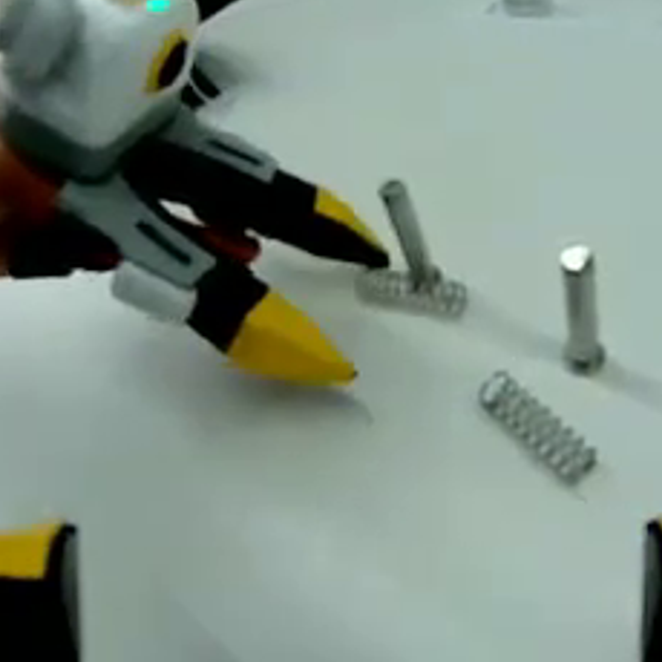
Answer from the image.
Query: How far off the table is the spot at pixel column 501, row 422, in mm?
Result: 0 mm
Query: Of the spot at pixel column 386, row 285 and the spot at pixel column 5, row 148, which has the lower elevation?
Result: the spot at pixel column 386, row 285
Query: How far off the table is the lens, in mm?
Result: 202 mm
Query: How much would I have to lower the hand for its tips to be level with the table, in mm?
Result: 78 mm
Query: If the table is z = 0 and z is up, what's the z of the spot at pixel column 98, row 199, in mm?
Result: 114 mm
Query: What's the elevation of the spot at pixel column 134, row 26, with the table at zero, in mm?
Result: 164 mm
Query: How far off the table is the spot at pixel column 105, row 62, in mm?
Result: 159 mm
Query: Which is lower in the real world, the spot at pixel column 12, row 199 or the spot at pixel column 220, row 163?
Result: the spot at pixel column 220, row 163
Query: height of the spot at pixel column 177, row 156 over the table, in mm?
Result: 98 mm
